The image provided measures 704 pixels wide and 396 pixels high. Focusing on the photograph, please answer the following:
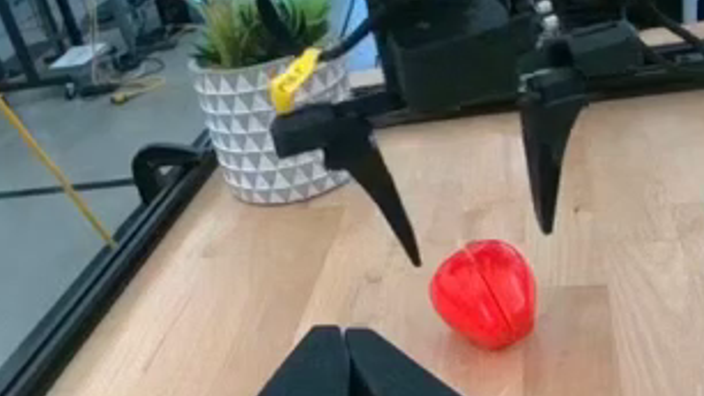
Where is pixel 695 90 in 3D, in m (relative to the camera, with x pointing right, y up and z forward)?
(0.292, 0.090, 0.670)

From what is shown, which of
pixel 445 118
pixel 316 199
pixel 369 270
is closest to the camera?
pixel 369 270

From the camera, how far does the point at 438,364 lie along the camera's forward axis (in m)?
0.425

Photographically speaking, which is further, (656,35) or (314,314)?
(656,35)

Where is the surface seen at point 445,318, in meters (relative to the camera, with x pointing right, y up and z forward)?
(0.051, -0.069, 0.425)

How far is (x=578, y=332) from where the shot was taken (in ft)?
1.403

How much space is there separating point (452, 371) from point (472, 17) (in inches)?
7.66

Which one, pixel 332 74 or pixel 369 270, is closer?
pixel 369 270

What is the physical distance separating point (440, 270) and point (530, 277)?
0.160 feet

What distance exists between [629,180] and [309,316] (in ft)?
0.843

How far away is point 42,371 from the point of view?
18.52 inches

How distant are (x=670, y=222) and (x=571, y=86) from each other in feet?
0.603

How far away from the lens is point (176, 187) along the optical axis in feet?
2.241

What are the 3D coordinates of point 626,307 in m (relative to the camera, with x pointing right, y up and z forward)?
(0.156, -0.063, 0.439)

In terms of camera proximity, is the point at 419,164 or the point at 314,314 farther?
the point at 419,164

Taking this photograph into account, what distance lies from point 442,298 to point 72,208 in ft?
8.875

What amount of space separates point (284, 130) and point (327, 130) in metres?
0.021

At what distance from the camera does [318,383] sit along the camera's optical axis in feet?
0.279

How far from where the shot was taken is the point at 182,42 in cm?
475.2

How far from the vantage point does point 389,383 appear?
0.086 meters

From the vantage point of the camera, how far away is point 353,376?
0.088 meters

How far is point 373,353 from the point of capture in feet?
0.315

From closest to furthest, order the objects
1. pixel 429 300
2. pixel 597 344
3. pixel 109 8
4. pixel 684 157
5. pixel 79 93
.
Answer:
pixel 597 344
pixel 429 300
pixel 684 157
pixel 79 93
pixel 109 8
